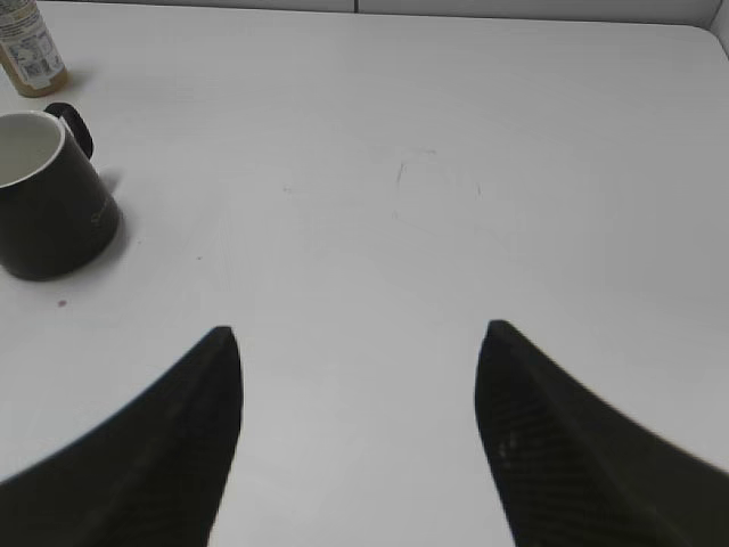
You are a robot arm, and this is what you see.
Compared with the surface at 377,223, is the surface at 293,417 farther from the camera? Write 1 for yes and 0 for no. 0
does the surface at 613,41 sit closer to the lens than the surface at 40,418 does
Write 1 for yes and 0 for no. 0
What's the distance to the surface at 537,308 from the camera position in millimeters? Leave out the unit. 384
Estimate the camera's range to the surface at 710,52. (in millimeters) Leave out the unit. 570
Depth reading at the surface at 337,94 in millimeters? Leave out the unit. 545
